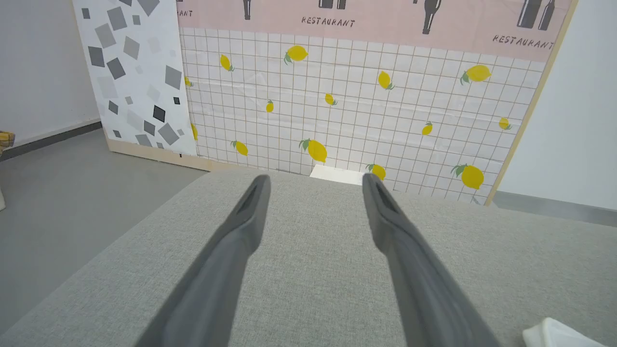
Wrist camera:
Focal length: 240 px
Query: Verify: the lemon-patterned wall panel at (x=361, y=96) has smaller depth from the camera than point (x=96, y=275). Return a boolean.
Result: false
Query: Please report the distance between the lens and point (x=344, y=241). Answer in m. Leave out the unit.
Result: 0.30
Query: What depth does the camera see point (x=340, y=33) at? Answer in m. Leave out the unit.
Result: 0.77
Query: Who's closer to the camera, point (x=542, y=57) or point (x=216, y=90)?
Result: point (x=542, y=57)
Query: Need depth of point (x=431, y=192) from the camera. Answer in m. Leave out the unit.
Result: 0.92
Query: How far is it from point (x=96, y=275) over to point (x=542, y=57)? Answer in m. Leave out the unit.
Result: 1.13
